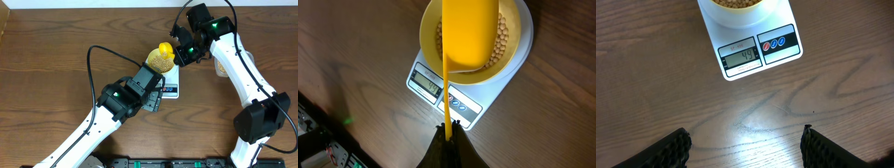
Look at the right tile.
The gripper-frame move from the fingertips to the scale at (756, 51) is 19 millimeters right, 6 millimeters up and 197 millimeters forward.
The lateral move that lines the hand up with the display at (741, 57) is 8 millimeters left.
